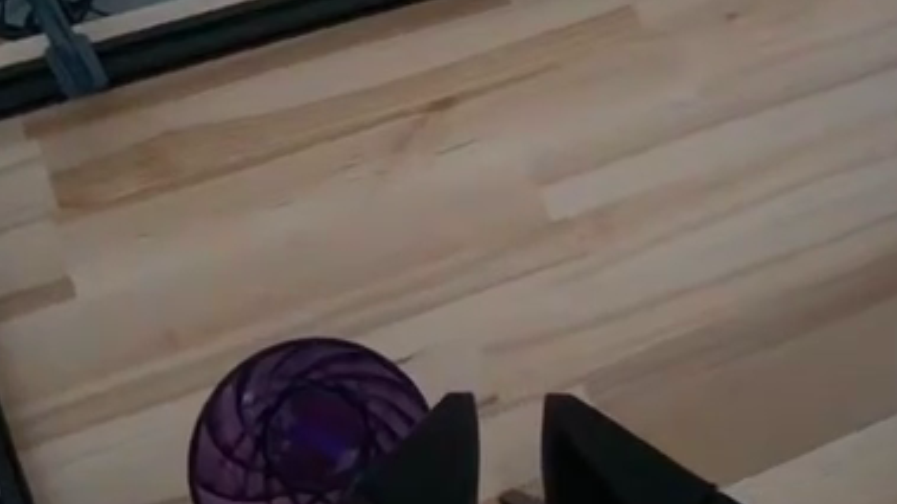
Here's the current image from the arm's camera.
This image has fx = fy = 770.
[INFO] required lateral move for the purple cup at column 304, row 453: left
[INFO] Wrist camera up/down from the tool axis toward the purple cup at column 304, row 453: down
[INFO] the purple cup at column 304, row 453 forward distance from tips along the approach axis (cm): 14.5
